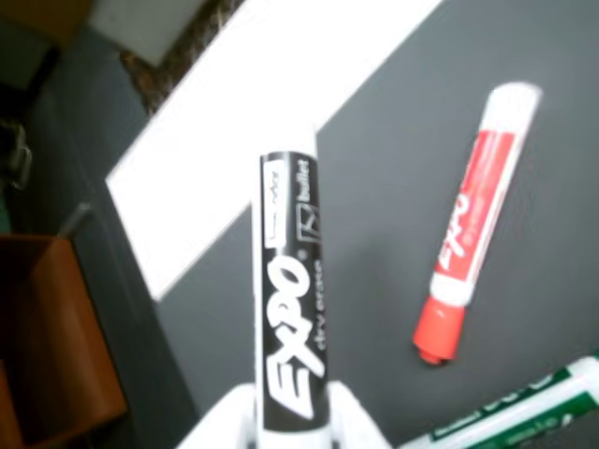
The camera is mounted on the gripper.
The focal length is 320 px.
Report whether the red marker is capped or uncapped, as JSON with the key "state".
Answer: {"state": "capped"}
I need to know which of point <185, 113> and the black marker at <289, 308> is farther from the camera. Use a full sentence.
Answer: Of point <185, 113> and the black marker at <289, 308>, the more distant from the viewpoint is point <185, 113>.
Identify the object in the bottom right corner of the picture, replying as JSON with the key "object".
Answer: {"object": "green marker"}
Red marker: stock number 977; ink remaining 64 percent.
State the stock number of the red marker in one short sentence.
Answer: The red marker's stock number is 977.
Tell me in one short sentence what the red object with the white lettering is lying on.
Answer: It is lying on a dark grey surface.
